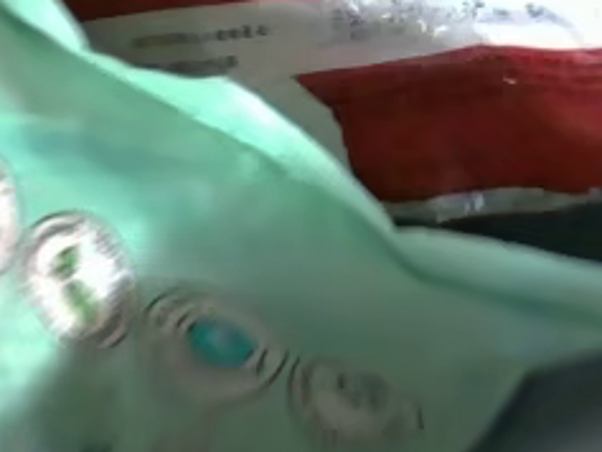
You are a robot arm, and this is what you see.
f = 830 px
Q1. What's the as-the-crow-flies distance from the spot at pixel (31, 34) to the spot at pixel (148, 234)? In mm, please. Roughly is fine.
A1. 24 mm

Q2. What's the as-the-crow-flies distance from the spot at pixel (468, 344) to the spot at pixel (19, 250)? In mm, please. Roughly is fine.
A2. 47 mm

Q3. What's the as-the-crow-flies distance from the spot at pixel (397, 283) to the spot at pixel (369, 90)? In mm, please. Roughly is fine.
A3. 29 mm

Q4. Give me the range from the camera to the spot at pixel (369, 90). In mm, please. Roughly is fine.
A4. 98 mm

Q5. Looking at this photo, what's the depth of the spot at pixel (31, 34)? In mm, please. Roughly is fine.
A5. 85 mm

